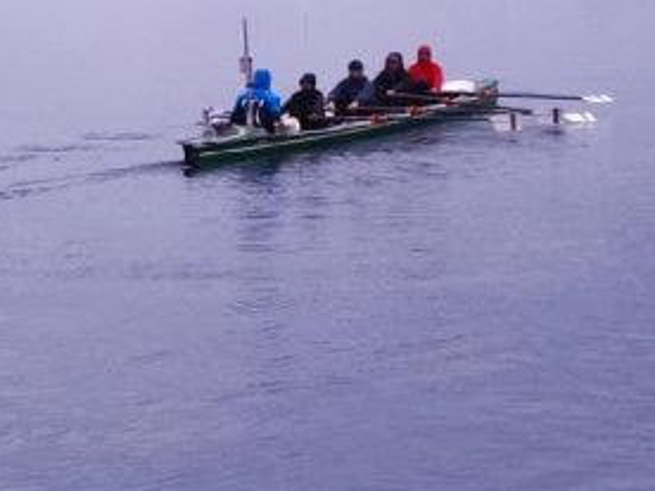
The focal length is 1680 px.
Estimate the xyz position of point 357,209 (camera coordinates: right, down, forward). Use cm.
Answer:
(56, -67, 3192)

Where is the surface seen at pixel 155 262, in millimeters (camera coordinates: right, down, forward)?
(-2753, 270, 26905)

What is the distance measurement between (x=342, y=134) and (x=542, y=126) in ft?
30.7

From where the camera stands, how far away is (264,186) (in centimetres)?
3455

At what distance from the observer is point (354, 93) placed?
137 feet

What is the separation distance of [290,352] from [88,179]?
613 inches

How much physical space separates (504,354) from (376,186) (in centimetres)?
1380

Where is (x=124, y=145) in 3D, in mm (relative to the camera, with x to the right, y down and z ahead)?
(-5079, -2491, 41923)

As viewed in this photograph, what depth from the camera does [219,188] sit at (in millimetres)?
34079

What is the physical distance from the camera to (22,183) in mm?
35183

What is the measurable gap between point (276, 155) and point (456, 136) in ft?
26.2

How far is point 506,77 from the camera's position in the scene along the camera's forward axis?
6676 centimetres

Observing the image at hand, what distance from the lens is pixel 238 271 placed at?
2633cm

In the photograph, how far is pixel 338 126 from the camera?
38739 millimetres

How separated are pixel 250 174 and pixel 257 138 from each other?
78 centimetres

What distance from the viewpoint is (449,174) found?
121ft

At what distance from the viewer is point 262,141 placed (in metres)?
36.1
